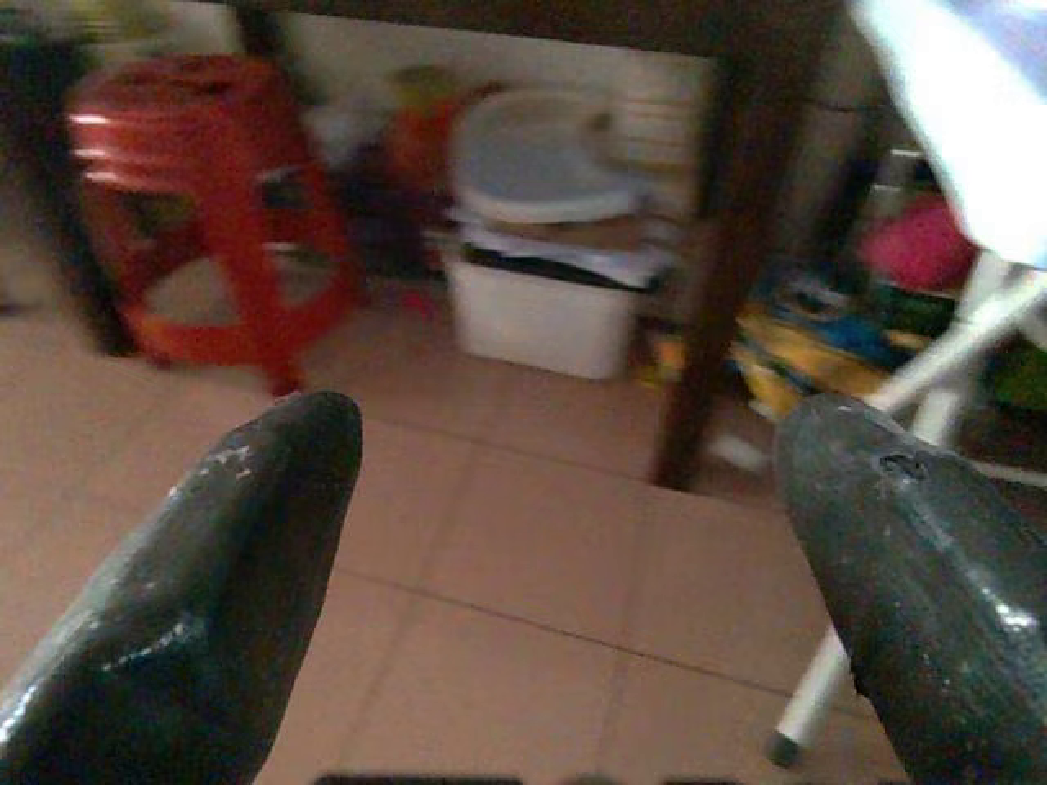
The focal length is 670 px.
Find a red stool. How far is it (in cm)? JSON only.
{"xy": [202, 131], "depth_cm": 88.2}
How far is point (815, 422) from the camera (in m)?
0.093
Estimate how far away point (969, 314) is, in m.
0.611
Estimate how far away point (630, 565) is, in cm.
90.6
